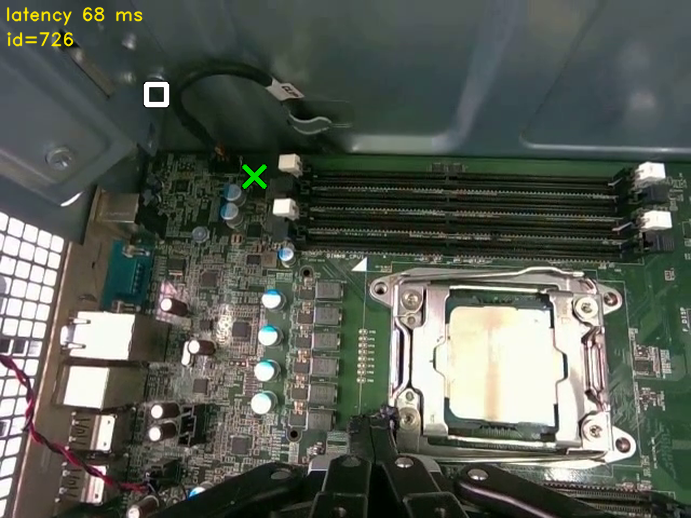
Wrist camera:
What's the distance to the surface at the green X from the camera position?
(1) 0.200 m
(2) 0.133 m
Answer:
1
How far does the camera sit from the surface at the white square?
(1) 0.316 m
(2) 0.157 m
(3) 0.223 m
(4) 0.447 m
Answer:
2
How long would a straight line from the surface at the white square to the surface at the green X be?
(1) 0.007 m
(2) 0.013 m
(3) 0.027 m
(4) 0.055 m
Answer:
4
